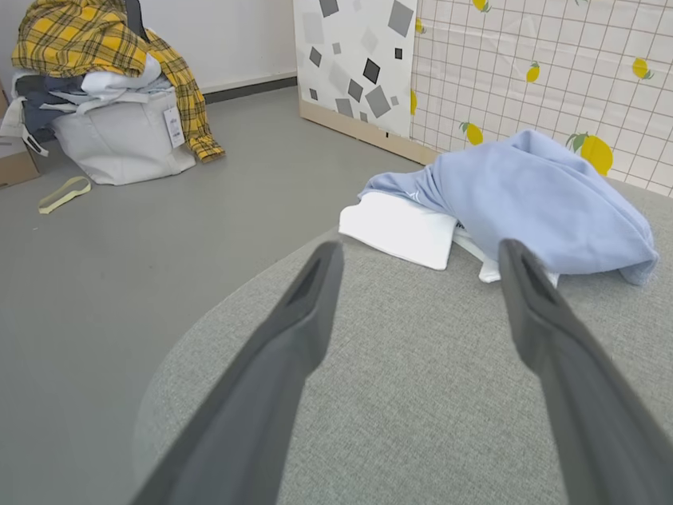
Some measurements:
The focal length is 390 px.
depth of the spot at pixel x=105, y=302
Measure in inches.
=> ~35.1 in.
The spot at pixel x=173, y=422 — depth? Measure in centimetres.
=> ~26.5 cm.
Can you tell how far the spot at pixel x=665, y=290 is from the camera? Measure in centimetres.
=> ~26.4 cm.
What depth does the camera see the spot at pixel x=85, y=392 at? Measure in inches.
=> ~28.7 in.
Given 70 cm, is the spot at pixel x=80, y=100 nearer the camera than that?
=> No.
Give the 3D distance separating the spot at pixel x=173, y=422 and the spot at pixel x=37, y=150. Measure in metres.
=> ~1.244 m.
